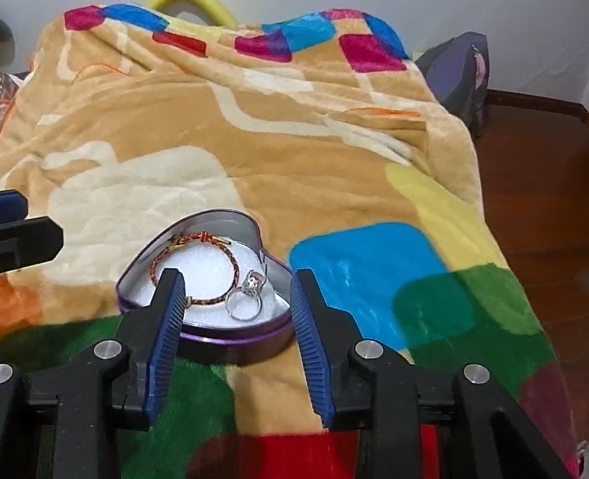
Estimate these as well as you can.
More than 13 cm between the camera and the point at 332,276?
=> Yes
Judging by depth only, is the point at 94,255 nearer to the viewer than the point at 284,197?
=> Yes
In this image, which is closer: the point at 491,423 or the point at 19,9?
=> The point at 491,423
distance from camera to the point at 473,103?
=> Around 116.4 cm
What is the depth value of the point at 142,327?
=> Around 8.6 cm
